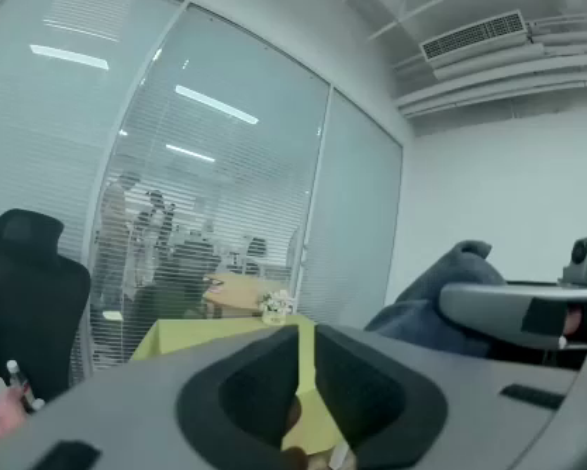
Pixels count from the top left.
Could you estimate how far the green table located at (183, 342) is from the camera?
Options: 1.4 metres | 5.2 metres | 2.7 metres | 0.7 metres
0.7 metres
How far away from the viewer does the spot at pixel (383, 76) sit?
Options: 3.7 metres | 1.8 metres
1.8 metres
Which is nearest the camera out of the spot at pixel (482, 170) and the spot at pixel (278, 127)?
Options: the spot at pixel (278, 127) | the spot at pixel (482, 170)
the spot at pixel (278, 127)
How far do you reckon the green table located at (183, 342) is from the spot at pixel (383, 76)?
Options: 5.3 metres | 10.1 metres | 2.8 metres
2.8 metres
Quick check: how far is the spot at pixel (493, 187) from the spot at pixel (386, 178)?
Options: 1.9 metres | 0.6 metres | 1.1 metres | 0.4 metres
1.1 metres
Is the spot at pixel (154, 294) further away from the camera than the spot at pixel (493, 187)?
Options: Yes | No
No
